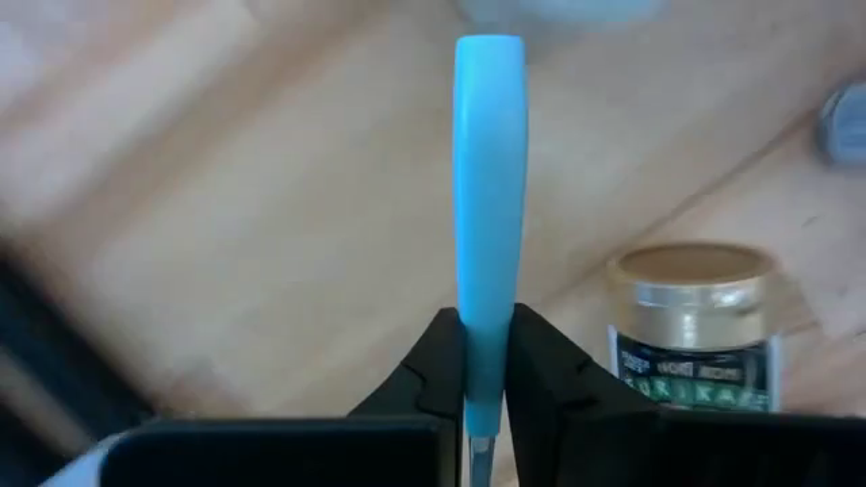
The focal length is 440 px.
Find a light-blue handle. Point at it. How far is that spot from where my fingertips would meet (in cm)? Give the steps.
Where the fingertips would meet: pixel (477, 324), depth ≈ 11.0 cm
Light-blue handle: pixel (491, 135), depth ≈ 6.8 cm
Forward = object depth - fingertip depth = 6.8 - 11.0 = -4.2 cm
Right of the fingertips ≈ -0.2 cm
Down from the fingertips ≈ -3.6 cm
Straight-line distance = sqrt(forward^2 + right^2 + down^2) = sqrt((-4.2)^2 + (-0.2)^2 + (-3.6)^2) = 5.5 cm
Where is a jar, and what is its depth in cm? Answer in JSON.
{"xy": [693, 338], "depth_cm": 14.9}
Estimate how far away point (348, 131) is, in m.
0.185
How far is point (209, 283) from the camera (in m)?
0.198
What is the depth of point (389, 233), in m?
0.194
